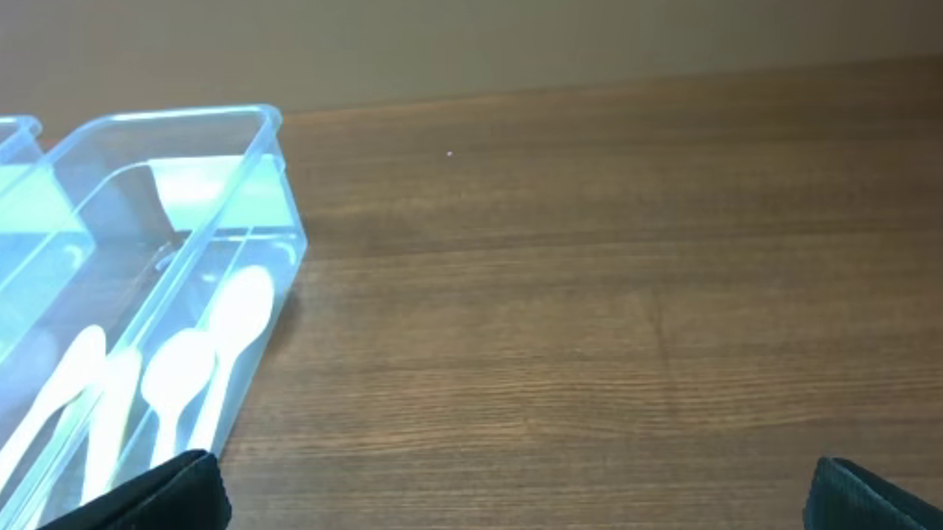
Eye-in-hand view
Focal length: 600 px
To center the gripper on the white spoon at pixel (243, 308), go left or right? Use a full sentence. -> For alignment with the white spoon at pixel (243, 308), the direction of travel is left.
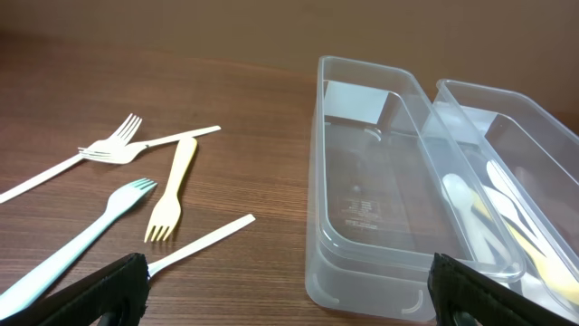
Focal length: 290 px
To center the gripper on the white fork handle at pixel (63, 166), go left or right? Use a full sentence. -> For alignment with the white fork handle at pixel (63, 166), the direction of travel is left.
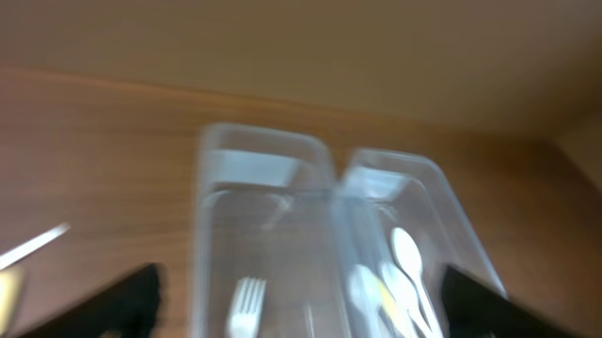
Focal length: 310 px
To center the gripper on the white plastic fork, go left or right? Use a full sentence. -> For alignment with the white plastic fork, the direction of travel is left.
